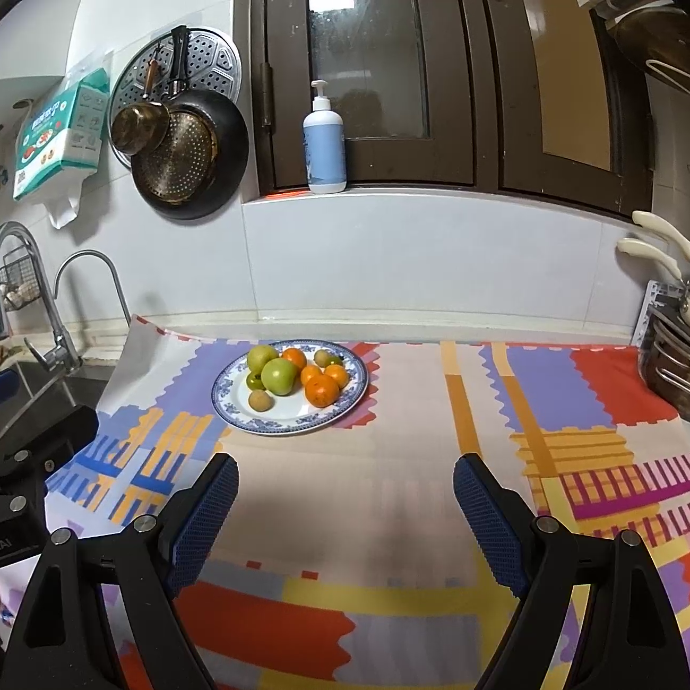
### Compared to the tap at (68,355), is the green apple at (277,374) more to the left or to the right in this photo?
Right

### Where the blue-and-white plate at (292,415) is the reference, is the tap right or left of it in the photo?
Left

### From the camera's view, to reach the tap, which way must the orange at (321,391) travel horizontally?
Left

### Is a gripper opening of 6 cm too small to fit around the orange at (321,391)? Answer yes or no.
No

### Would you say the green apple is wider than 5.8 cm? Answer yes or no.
No

